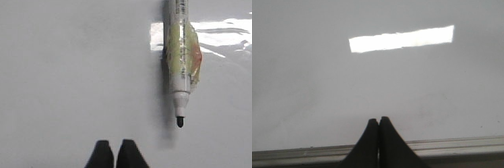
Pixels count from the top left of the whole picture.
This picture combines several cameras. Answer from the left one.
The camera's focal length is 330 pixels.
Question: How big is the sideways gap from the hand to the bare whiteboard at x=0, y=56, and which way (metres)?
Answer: Left: 0.099 metres.

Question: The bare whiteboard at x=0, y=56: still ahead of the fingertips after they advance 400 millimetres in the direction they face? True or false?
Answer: False.

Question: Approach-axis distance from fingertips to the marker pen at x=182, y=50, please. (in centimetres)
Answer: 15.0 centimetres.

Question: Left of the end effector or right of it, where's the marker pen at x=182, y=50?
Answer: Right.

